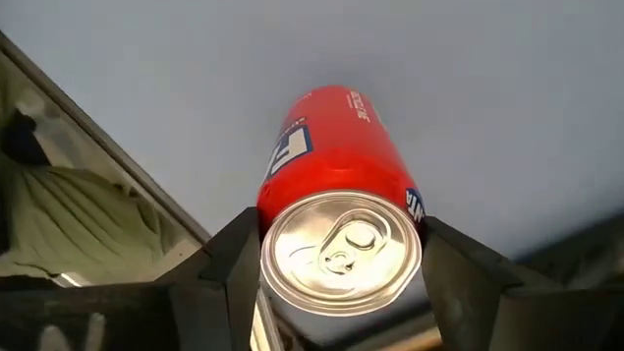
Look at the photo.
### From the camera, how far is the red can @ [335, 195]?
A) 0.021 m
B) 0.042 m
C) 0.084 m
C)

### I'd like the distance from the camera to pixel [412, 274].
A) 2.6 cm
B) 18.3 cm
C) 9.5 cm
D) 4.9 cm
C)

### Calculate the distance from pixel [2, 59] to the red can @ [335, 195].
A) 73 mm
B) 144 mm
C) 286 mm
C)

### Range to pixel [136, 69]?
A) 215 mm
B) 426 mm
A)

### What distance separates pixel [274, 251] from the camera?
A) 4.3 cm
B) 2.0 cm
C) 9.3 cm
C)

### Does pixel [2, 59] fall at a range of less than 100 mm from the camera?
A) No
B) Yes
A)

